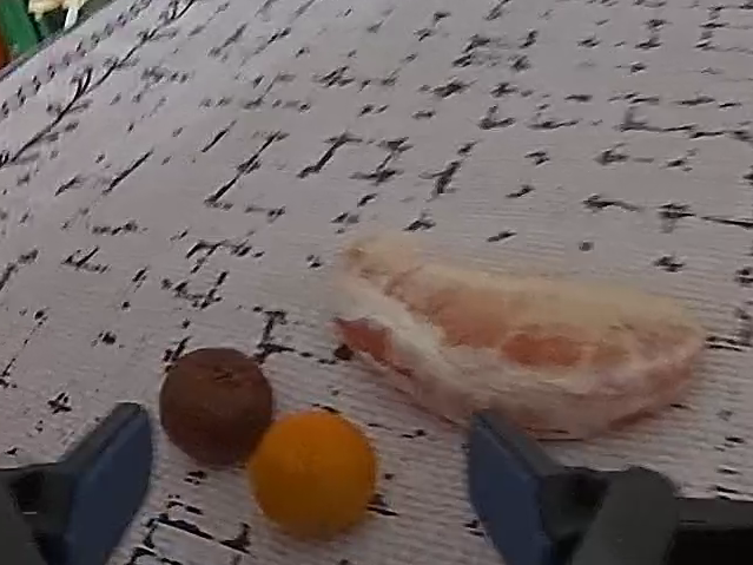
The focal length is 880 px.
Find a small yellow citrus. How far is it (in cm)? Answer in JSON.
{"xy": [311, 468], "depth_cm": 15.8}
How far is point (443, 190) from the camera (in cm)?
24.6
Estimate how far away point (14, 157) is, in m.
0.323
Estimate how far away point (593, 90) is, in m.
0.275
